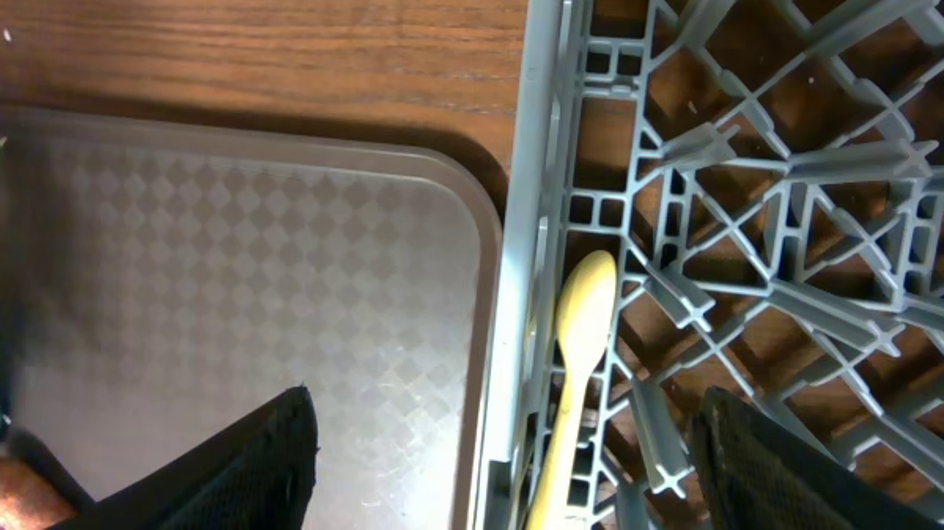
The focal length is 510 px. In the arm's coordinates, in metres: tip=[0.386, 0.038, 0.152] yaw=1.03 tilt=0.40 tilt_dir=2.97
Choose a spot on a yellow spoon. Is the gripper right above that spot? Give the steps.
Yellow spoon: pixel (586, 307)
Spot straight below the gripper: (529, 348)
Gap right in the picture ≈ 0.017 m
Gap up in the picture ≈ 0.002 m
Picture right, in the arm's axes = (cos(yaw), sin(yaw)) = (cos(1.03), sin(1.03)) = (0.515, 0.857)
Picture up, in the arm's axes = (-sin(yaw), cos(yaw)) = (-0.857, 0.515)
Move = gap right × picture right + gap up × picture up = 0.017 × (0.515, 0.857) + 0.002 × (-0.857, 0.515) = (0.007, 0.016) m
Target = tip + move = (0.386, 0.038) + (0.007, 0.016) = (0.393, 0.054) m
Distance to move = √(0.007² + 0.016²) = 0.017 m
Lined up (within 0.02 m)? 0.017 < 0.02, so yes
